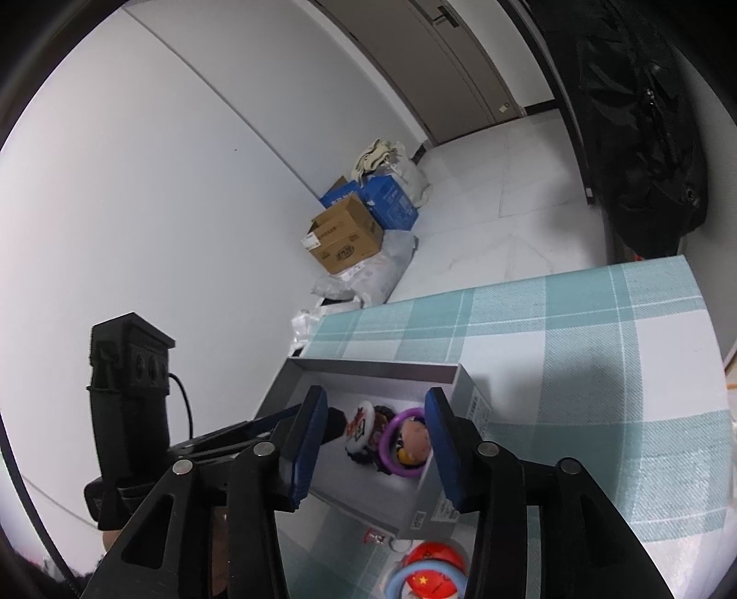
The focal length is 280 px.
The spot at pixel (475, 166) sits 141 cm from the camera.
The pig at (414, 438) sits 17 cm from the camera.
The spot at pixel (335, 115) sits 138 cm from the camera.
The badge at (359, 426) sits 20 cm from the camera.
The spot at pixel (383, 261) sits 108 cm from the camera.
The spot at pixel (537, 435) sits 14 cm from the camera.
